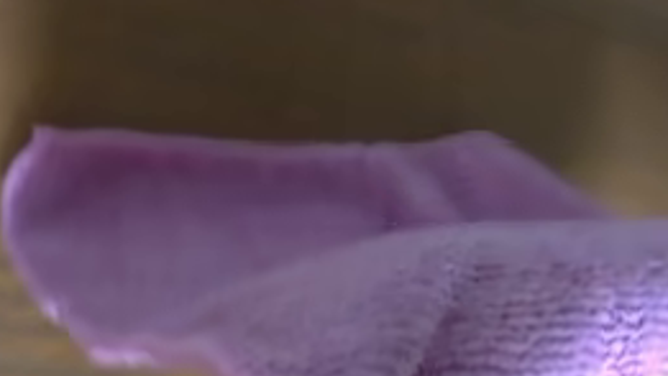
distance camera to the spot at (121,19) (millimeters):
302
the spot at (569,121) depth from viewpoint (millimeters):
423
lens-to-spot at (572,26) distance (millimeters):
424
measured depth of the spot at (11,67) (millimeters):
282
